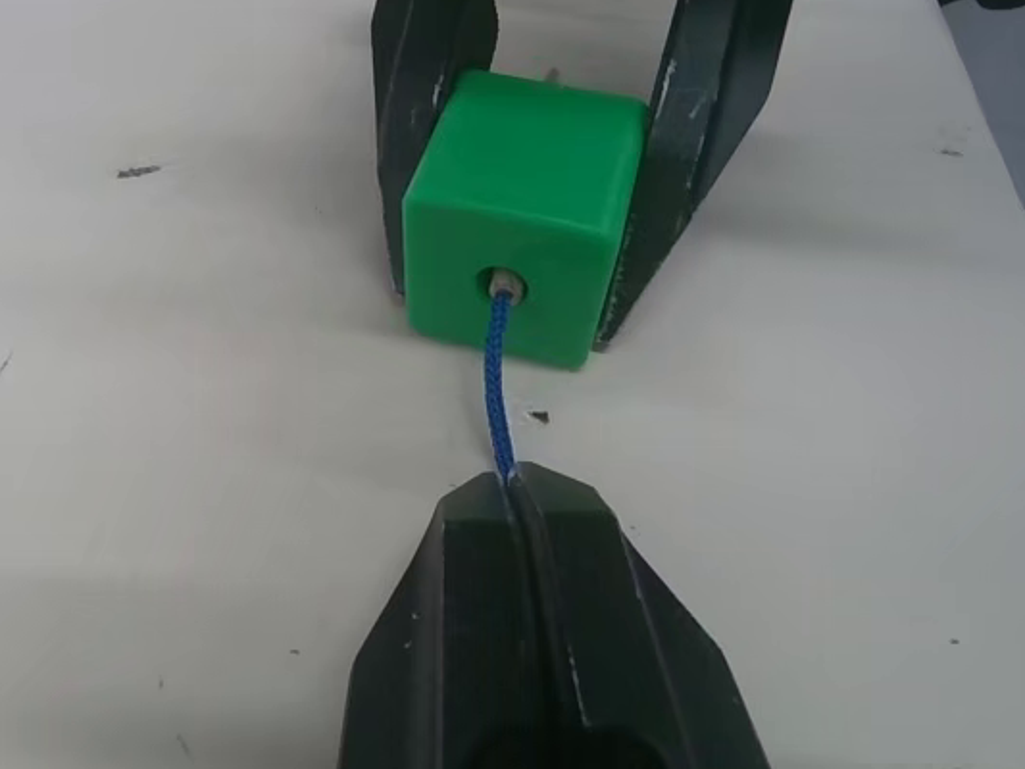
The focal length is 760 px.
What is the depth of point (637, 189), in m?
0.11
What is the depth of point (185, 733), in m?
0.09
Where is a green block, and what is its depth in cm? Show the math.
Pixel: (527, 170)
Edges: (408, 190), (620, 238)
Size in pixels = sqrt((620 - 408)^2 + (238 - 190)^2) = 217 px
True size ≈ 2.9 cm
Distance = focal length * true size / size in pixels = 760 * 2.9 / 217 = 10.2 cm
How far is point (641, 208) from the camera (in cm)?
11.1
